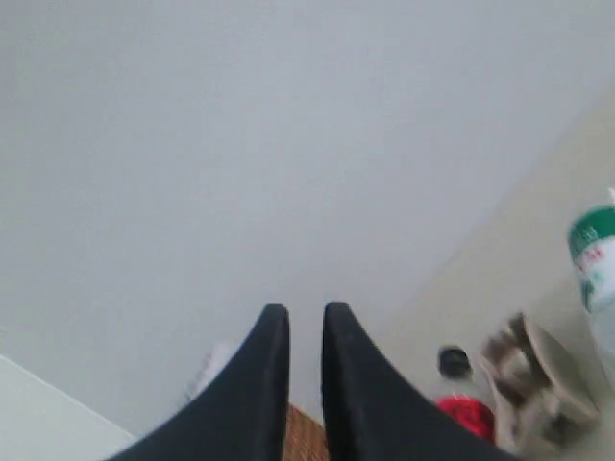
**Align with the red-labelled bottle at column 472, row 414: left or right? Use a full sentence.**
In the photo, the red-labelled bottle at column 472, row 414 is found to the right of the gripper.

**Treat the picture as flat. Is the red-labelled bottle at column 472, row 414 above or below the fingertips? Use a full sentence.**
In the picture, the red-labelled bottle at column 472, row 414 is below the fingertips.

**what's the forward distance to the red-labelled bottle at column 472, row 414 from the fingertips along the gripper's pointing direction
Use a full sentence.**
The approach-axis offset between the TCP and the red-labelled bottle at column 472, row 414 is 8.6 in.

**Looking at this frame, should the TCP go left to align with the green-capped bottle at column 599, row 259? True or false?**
false

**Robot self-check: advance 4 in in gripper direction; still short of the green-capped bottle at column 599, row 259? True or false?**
true

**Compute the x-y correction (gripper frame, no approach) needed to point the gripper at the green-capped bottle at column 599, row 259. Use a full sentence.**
To center the green-capped bottle at column 599, row 259 on the tool axis, the gripper moves 8.3 in to the right and 3.1 in down.

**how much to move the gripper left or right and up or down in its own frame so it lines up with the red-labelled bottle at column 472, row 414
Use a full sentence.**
Aligning the claw with the red-labelled bottle at column 472, row 414 in the gripper's own frame takes 5.7 in to the right and 9.2 in down.

